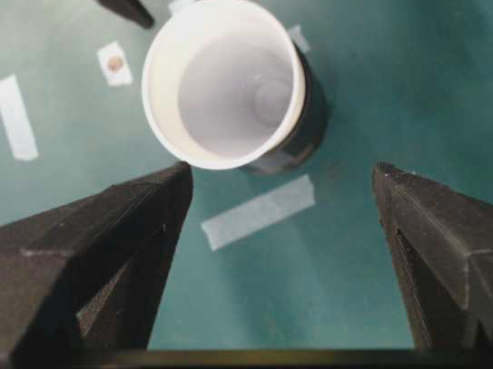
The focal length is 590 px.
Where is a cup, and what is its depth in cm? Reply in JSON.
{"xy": [232, 94], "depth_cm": 34.1}
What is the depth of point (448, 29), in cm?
34.5
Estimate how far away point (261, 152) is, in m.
0.270
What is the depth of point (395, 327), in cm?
32.3
